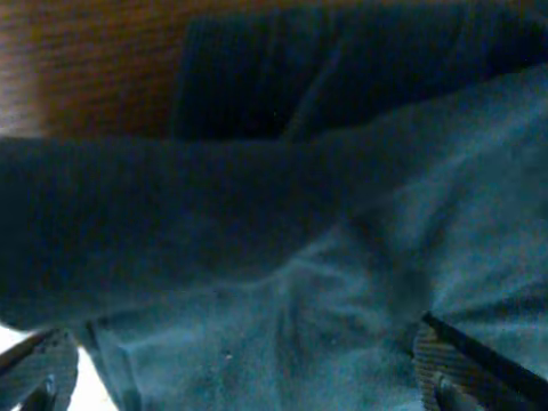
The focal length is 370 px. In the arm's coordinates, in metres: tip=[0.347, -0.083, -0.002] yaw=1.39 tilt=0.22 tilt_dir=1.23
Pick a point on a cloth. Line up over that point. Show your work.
Cloth: pixel (315, 263)
Going straight down, the gripper lands at: (240, 324)
Offset right in the picture: about 0.019 m
Offset up in the picture: about 0.018 m
Picture right, in the arm's axes = (cos(yaw), sin(yaw)) = (cos(1.39), sin(1.39)) = (0.180, 0.984)
Picture up, in the arm's axes = (-sin(yaw), cos(yaw)) = (-0.984, 0.180)
Move = offset right * picture right + offset up * picture up = 0.019 * (0.180, 0.984) + 0.018 * (-0.984, 0.180) = (-0.014, 0.022) m
Goal = tip + move = (0.347, -0.083) + (-0.014, 0.022) = (0.333, -0.061) m
Distance to move = sqrt((-0.014)^2 + 0.022^2) = 0.026 m
Lined up before the move (within 0.02 m)? 0.026 >= 0.02, so no
